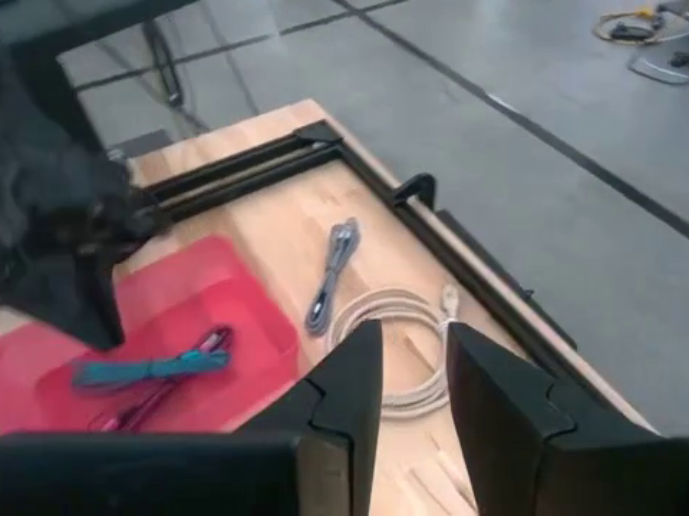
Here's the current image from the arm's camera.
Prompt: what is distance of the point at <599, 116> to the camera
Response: That's 234.8 centimeters.

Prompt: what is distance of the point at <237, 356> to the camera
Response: That's 51.2 centimeters.

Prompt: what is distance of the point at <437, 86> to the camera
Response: That's 263.7 centimeters.

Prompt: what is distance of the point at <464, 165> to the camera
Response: That's 213.9 centimeters.

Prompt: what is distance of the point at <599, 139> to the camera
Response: That's 221.6 centimeters.

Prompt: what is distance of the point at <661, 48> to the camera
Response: That's 279.9 centimeters.

